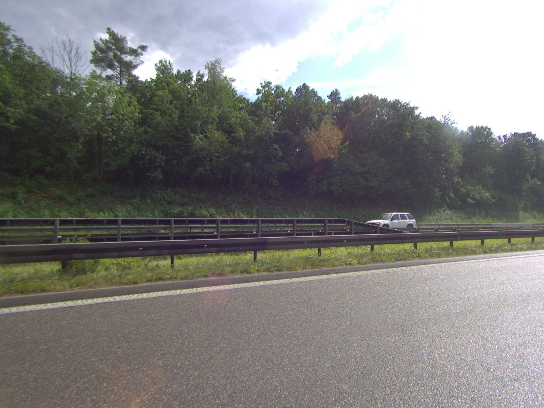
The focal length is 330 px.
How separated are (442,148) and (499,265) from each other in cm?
4679

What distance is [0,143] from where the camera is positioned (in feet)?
97.8

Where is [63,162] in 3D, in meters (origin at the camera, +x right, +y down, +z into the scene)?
(-20.22, -3.92, 33.46)

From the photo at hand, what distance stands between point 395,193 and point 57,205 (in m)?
41.0

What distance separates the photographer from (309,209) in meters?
39.0

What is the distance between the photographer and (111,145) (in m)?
32.9

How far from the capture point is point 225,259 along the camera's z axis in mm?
7808

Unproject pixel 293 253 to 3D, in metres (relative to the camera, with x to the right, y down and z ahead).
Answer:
(0.58, 1.29, 9.07)

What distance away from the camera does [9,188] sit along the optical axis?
2836cm

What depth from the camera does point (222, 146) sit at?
3682 centimetres

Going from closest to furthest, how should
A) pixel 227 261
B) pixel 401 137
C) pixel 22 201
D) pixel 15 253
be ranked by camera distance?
pixel 15 253 → pixel 227 261 → pixel 22 201 → pixel 401 137

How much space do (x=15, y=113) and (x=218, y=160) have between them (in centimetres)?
1766

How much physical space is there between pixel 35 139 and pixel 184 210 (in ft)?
49.8

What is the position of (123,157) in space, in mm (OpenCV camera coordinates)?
(-13539, -4046, 31250)

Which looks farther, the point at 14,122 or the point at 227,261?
the point at 14,122

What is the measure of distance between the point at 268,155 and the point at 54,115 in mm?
23778

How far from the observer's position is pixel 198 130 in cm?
3758

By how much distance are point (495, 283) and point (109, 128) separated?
38.3 metres

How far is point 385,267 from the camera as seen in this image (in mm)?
7954

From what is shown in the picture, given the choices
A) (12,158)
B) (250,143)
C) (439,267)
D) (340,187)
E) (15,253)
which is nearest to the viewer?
(15,253)

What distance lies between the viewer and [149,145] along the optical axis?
108 ft

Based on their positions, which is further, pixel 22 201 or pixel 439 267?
pixel 22 201

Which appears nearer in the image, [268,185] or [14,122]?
[14,122]
